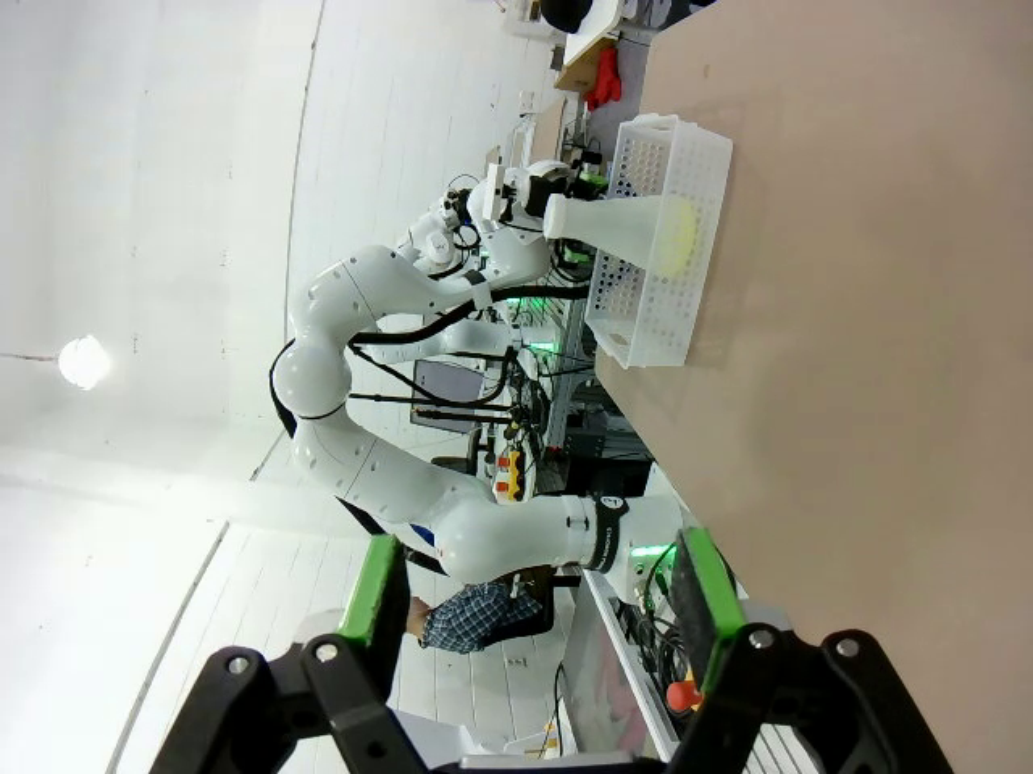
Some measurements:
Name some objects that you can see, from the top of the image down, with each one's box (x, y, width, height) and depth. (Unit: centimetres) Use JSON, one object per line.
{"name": "red cloth", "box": [584, 47, 37, 64], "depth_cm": 402.2}
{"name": "white plastic basket", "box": [586, 114, 147, 254], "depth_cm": 62.9}
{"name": "orange object", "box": [667, 680, 35, 33], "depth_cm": 64.3}

